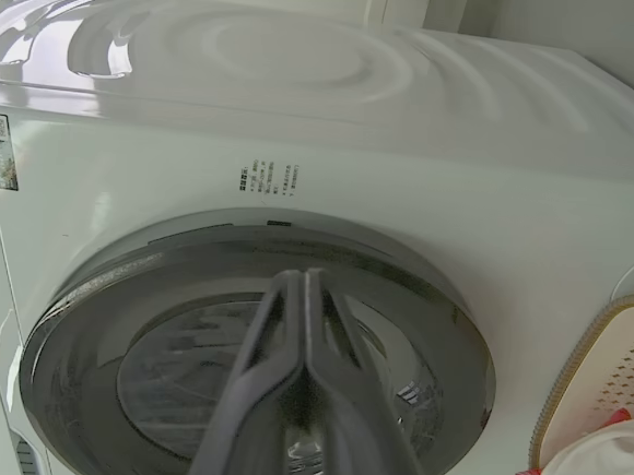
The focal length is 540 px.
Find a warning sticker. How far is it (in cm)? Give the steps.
Pixel: (270, 175)
Endpoints: (240, 175), (297, 180)
Size in the image = √((297 - 240)² + (180 - 175)²) = 57 px
Physical size ≈ 4.7 cm
Depth = focal length · physical size / size in the image = 540 · 4.7 / 57 = 44.5 cm
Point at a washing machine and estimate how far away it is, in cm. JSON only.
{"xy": [125, 147], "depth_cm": 41.8}
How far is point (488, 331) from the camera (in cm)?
51.5
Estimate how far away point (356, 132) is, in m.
0.44
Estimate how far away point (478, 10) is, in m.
1.12
